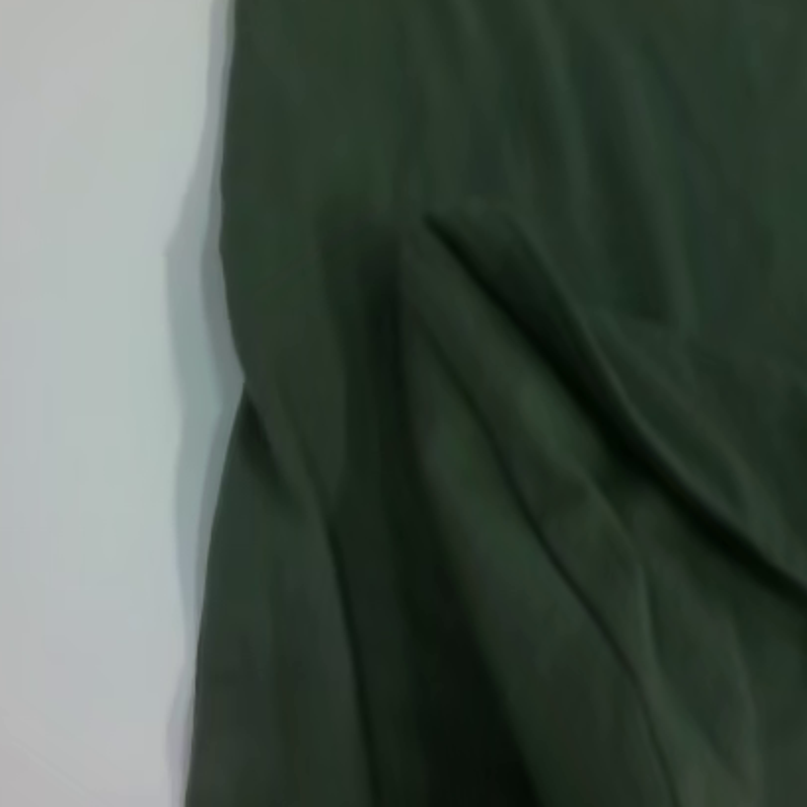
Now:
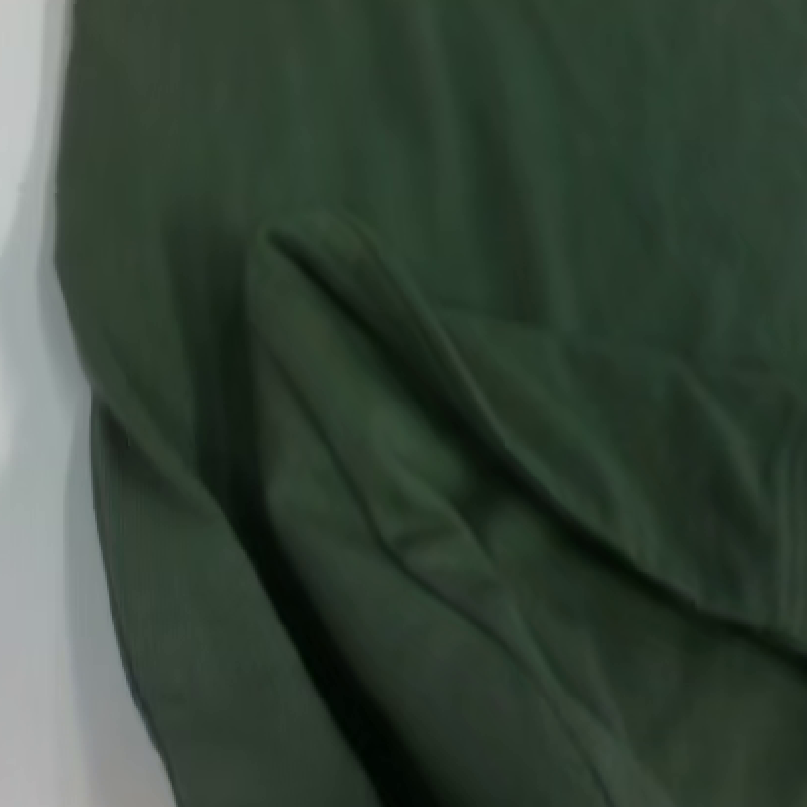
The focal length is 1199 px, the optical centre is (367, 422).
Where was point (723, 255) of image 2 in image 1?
out of view
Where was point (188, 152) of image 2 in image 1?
[339, 151]
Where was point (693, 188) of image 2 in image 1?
[805, 209]
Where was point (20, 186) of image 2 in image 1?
[188, 175]
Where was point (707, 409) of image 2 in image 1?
out of view
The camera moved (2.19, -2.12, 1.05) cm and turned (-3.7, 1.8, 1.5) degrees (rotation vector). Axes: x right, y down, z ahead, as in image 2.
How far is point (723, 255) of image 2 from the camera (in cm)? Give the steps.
Same point in image 1: out of view, so can't triangulate
Estimated depth ≈ 32.4 cm
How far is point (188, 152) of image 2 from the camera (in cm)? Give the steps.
Same point in image 1: (339, 151)
Lens distortion: small
Without the rotation = (339, 151) rotated by (3.7, -1.8, -1.5) degrees = (292, 69)
Shift in x = 292 − 188 = 104 px
Pixels from centre = 292 − 367 = -75 px
Depth = (focal length × move right − pixels from centre × move ahead) ÷ shift = (1199 × 2.19 − (-75) × 1.05) ÷ 104 = (2625.81 − (-78.75)) ÷ 104 = 2704.56 ÷ 104 = 26.0 cm
